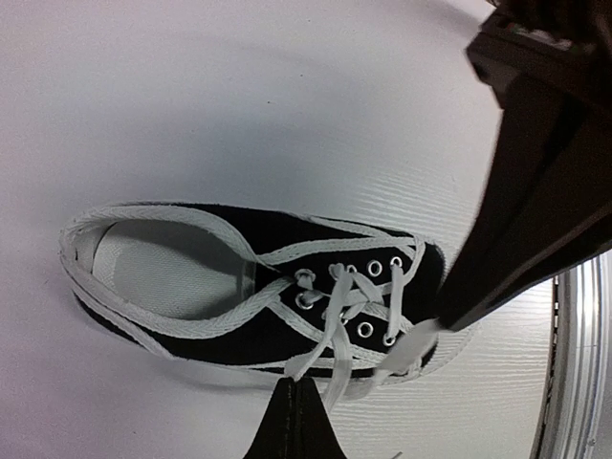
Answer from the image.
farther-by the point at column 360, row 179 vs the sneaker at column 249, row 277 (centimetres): 7.9
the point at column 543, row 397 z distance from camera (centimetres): 22.7
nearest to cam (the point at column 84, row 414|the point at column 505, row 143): point at column 505, row 143
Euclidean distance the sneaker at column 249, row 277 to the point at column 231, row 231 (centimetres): 3.4
